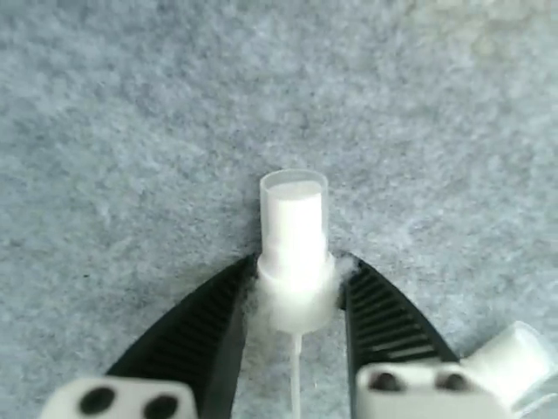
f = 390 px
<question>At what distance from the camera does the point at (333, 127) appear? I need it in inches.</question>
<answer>About 4.0 inches.</answer>
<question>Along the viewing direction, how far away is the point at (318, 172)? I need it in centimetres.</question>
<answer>I'd say 10.8 centimetres.</answer>
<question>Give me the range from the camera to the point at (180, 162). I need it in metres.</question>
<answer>0.108 metres from the camera.</answer>
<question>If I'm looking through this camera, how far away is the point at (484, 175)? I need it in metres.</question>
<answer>Looks like 0.107 metres.</answer>
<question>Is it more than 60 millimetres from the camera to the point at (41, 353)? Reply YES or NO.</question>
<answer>YES</answer>
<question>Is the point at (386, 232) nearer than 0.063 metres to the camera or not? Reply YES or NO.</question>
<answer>NO</answer>
